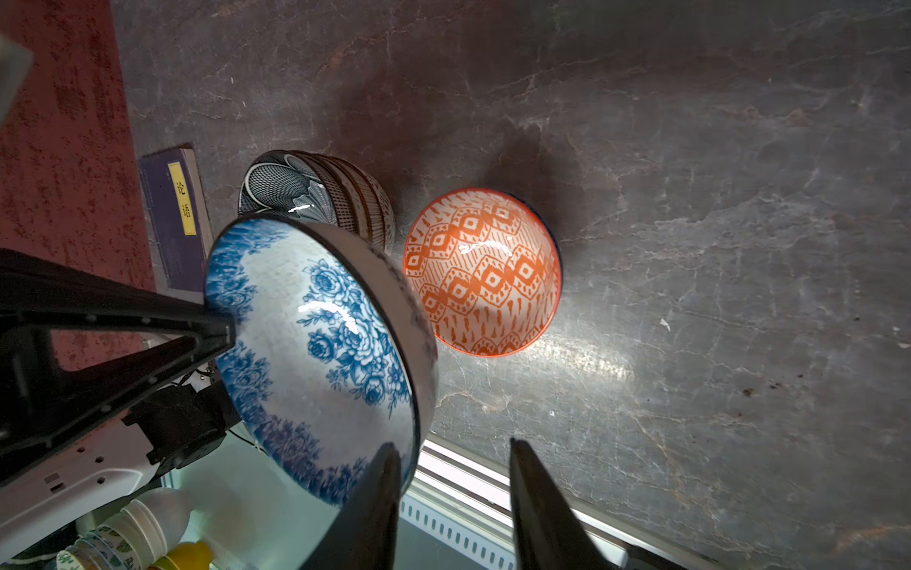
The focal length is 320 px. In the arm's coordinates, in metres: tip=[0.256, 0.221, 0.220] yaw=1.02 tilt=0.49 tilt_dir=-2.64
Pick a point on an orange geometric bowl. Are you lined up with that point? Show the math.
Orange geometric bowl: pixel (482, 258)
Going straight down, the gripper lands at: (539, 310)
Gap right in the image ~ -0.057 m
Gap up in the image ~ 0.025 m
Image right, in the arm's axes = (cos(yaw), sin(yaw)) = (cos(1.02), sin(1.02)) = (0.523, 0.852)
Image up, in the arm's axes = (-sin(yaw), cos(yaw)) = (-0.852, 0.523)
Move = gap right * image right + gap up * image up = -0.057 * (0.523, 0.852) + 0.025 * (-0.852, 0.523) = (-0.051, -0.035) m
Goal = tip + move = (0.256, 0.221) + (-0.051, -0.035) = (0.205, 0.186) m
Length of the move = sqrt((-0.051)**2 + (-0.035)**2) = 0.062 m
Lined up (within 0.02 m)? 0.062 >= 0.02, so no
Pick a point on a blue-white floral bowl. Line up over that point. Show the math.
Blue-white floral bowl: pixel (327, 366)
Going straight down, the gripper lands at: (539, 310)
Gap right in the image ~ -0.096 m
Gap up in the image ~ -0.013 m
Image right, in the arm's axes = (cos(yaw), sin(yaw)) = (cos(1.02), sin(1.02)) = (0.523, 0.852)
Image up, in the arm's axes = (-sin(yaw), cos(yaw)) = (-0.852, 0.523)
Move = gap right * image right + gap up * image up = -0.096 * (0.523, 0.852) + (-0.013) * (-0.852, 0.523) = (-0.039, -0.089) m
Goal = tip + move = (0.256, 0.221) + (-0.039, -0.089) = (0.217, 0.132) m
Length of the move = sqrt((-0.039)**2 + (-0.089)**2) = 0.097 m
Already lined up (within 0.02 m)? 0.097 >= 0.02, so no
